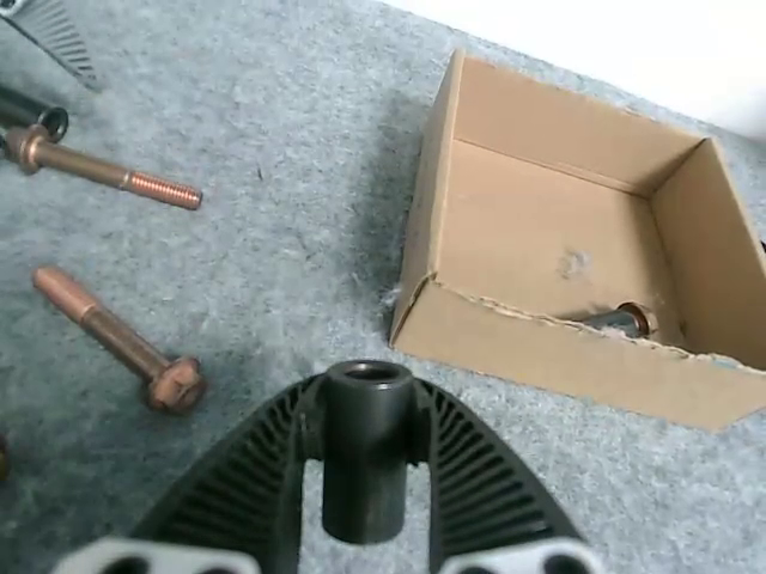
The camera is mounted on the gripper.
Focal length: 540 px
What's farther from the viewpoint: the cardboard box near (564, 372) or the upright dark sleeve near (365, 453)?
The cardboard box is the farther one.
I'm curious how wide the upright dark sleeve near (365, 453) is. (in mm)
About 19 millimeters.
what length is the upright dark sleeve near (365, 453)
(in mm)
It comes to about 37 millimeters.
